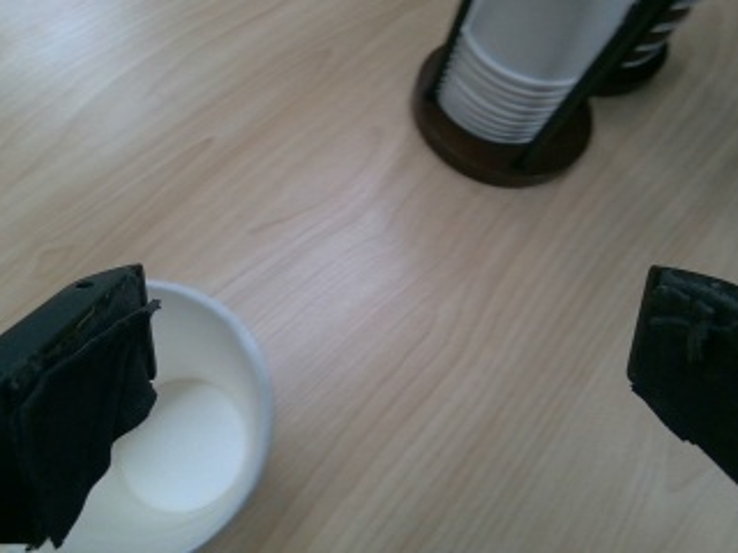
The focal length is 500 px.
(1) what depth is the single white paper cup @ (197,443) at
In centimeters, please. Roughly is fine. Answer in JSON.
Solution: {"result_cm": 21}
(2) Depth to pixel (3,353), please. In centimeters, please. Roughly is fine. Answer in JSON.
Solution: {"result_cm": 6}
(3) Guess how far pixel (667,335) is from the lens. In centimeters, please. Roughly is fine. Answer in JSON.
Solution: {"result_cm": 8}
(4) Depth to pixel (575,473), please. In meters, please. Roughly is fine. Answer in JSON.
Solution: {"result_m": 0.23}
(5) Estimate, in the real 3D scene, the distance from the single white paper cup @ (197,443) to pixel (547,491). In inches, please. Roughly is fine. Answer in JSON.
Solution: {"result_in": 6}
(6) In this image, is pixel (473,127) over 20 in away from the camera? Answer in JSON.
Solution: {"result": false}
